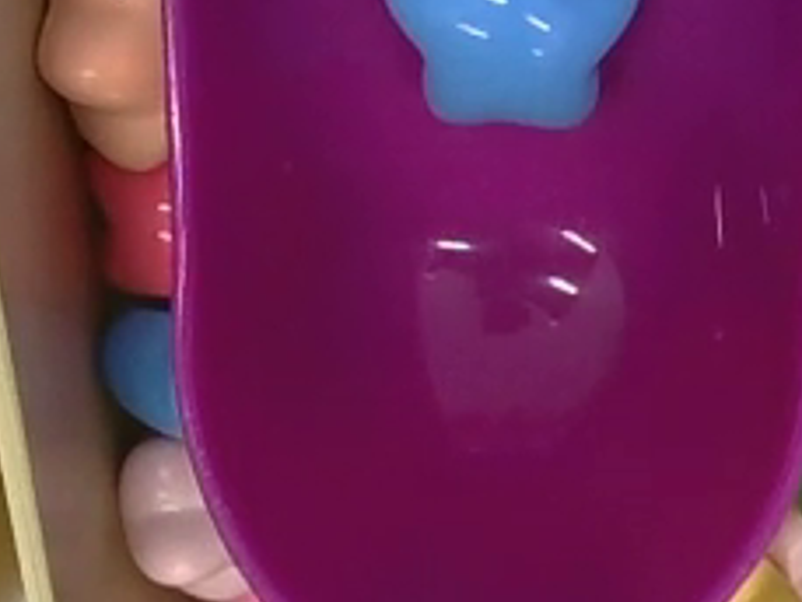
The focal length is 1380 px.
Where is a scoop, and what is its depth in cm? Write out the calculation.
Position in the image: (506, 358)
Opposite edges: (208, 496), (789, 496)
Apparent span = 789 − 208 = 581 px
Actual span ≈ 5.4 cm
Distance = focal length × actual span ÷ apparent span = 1380 × 5.4 ÷ 581 = 12.8 cm
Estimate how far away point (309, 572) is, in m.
0.128
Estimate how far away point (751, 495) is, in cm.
12.5
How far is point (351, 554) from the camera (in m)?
0.130
